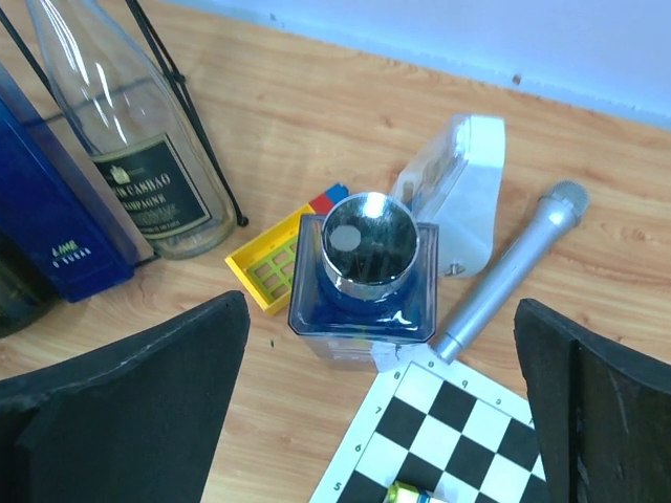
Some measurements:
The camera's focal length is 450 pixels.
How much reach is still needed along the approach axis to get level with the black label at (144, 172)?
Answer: about 7.5in
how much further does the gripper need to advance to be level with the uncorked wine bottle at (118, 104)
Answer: about 8.7in
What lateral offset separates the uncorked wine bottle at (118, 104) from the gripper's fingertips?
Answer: left 8.2in
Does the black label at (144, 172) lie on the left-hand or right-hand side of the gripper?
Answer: left
